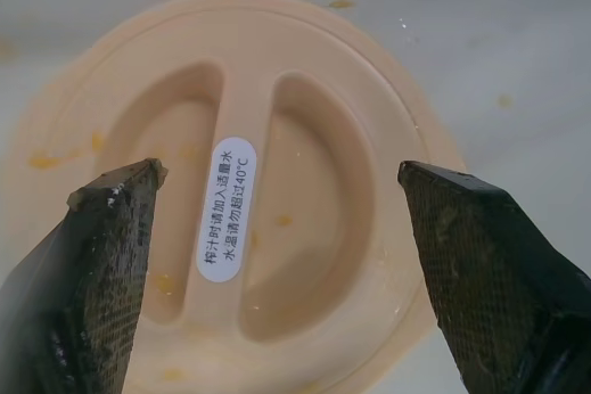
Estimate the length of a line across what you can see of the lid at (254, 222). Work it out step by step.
Real size ≈ 13.1 cm
Opposite edges: (119, 26), (367, 386)
Size in pixels = sqrt((367 - 119)^2 + (386 - 26)^2) = 437 px
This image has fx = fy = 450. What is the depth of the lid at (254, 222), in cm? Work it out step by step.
Distance from the camera = focal length * real size / size in pixels = 450 * 13.1 / 437 = 13.5 cm
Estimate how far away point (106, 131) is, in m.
0.138
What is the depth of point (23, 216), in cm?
13.2
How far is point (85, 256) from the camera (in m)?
0.066
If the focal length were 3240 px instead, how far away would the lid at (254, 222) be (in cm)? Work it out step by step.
Distance from the camera = focal length * real size / size in pixels = 3240 * 13.1 / 437 = 97.1 cm
